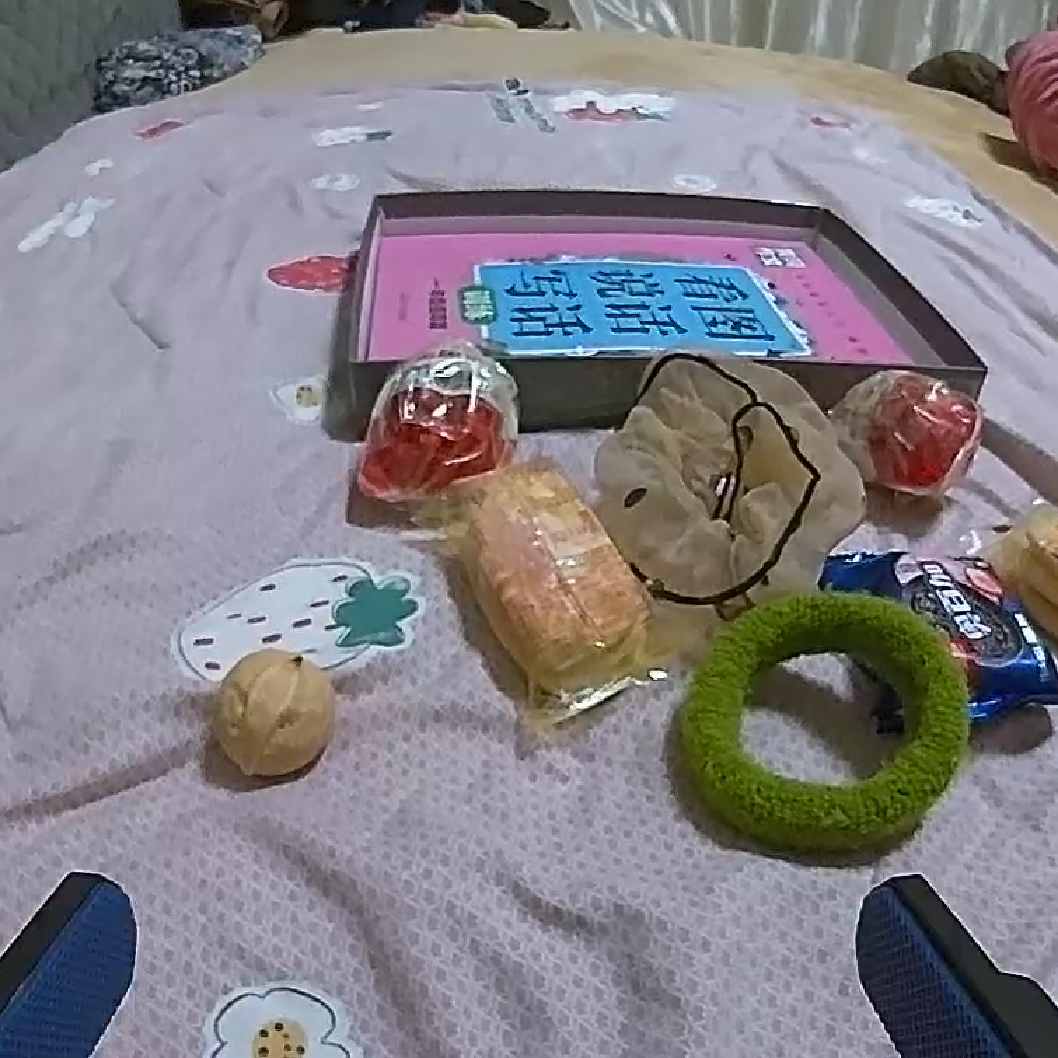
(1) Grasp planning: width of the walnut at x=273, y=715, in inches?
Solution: 1.3 in
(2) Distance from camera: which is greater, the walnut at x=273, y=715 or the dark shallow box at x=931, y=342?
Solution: the dark shallow box
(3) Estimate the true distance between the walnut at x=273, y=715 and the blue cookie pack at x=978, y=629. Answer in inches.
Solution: 8.1 in
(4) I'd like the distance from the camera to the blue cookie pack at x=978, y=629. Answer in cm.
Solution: 23.5 cm
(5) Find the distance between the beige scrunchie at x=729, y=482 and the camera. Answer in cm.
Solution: 28.1 cm
